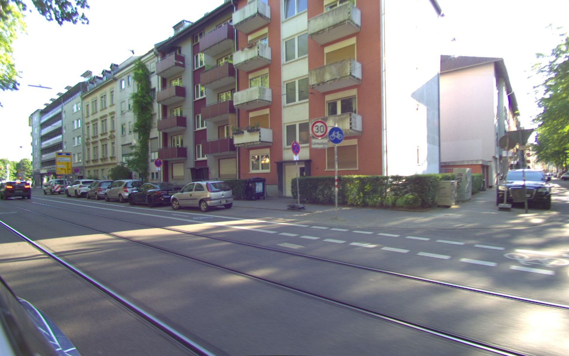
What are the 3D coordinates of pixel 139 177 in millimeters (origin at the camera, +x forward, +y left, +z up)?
(34376, 16371, -55)

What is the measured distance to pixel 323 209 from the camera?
13.3 m

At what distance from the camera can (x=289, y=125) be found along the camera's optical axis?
19.6 meters

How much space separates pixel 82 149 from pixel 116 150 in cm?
1350

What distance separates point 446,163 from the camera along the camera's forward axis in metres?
25.9

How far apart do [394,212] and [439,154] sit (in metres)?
15.3

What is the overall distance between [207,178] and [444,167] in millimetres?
20875

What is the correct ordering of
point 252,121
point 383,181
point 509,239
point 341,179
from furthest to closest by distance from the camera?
point 252,121 → point 341,179 → point 383,181 → point 509,239

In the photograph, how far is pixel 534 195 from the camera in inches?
476

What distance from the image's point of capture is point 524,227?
27.3ft

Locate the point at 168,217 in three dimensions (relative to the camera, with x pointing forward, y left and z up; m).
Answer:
(12.67, 4.77, -1.70)

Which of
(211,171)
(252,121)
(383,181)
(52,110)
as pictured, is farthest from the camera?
(52,110)

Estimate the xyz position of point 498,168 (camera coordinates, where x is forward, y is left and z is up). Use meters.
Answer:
(31.80, -23.44, 0.92)

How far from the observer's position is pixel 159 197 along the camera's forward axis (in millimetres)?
16846

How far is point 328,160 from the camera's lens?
17.4 m

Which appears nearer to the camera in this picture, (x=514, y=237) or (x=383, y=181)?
(x=514, y=237)

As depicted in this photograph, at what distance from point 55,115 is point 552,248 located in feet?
243

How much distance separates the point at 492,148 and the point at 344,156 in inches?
786

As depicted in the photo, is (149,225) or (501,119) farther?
(501,119)

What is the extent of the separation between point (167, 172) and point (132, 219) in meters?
19.8

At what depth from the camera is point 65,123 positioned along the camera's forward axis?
53.9m

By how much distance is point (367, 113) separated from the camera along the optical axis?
1576 centimetres

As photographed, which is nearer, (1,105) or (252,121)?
(252,121)
